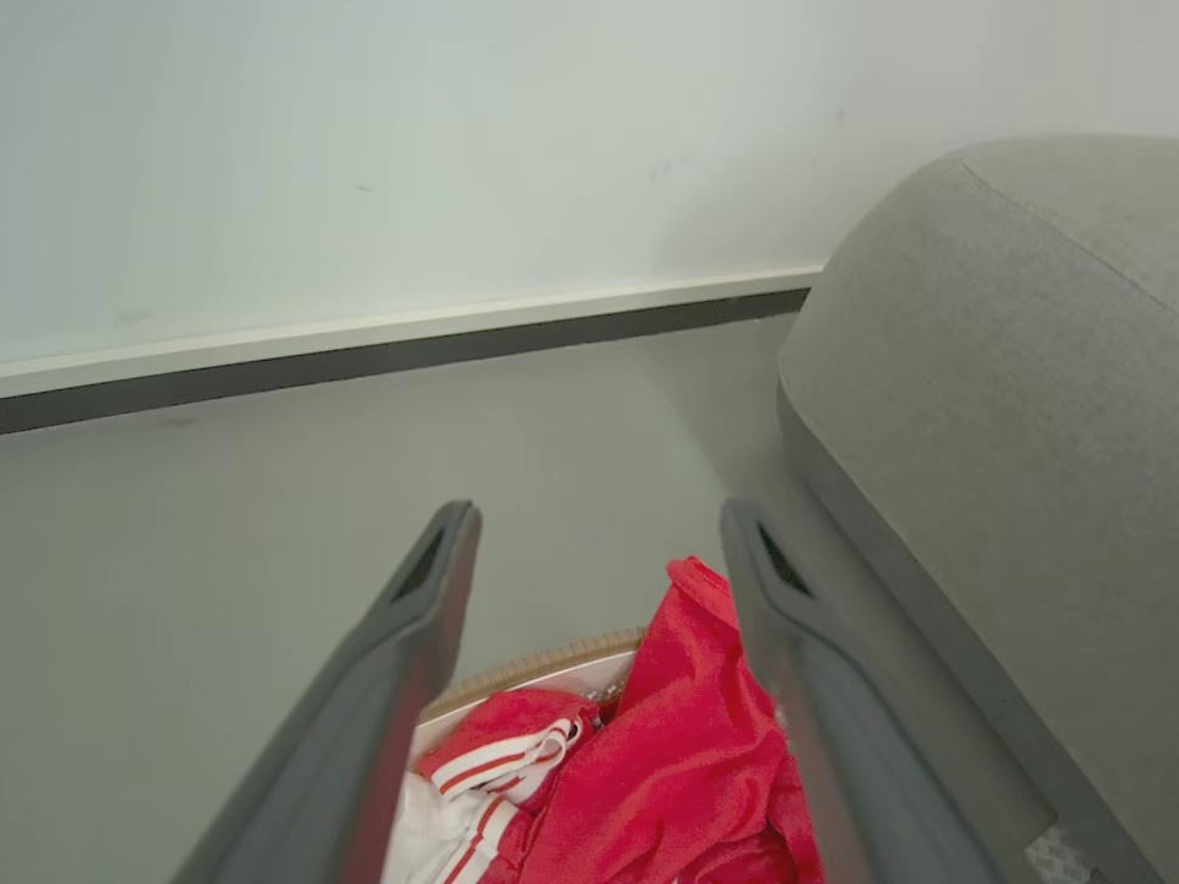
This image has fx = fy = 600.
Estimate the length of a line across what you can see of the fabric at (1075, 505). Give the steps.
Real size ≈ 49.3 cm
Opposite edges: (1075, 138), (1075, 837)
Size in the image = 837 - 138 = 699 px
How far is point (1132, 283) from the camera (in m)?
0.33
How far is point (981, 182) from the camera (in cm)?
39.3
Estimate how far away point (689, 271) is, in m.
0.71
